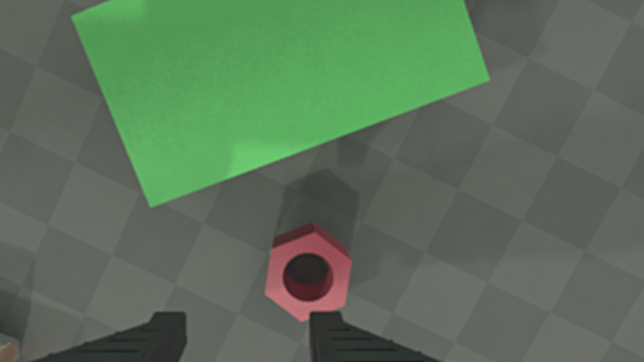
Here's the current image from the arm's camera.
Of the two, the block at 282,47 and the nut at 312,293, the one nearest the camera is the block.
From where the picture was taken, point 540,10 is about 137 mm away.
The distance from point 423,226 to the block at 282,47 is 80 mm.
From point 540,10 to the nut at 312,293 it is 120 mm.
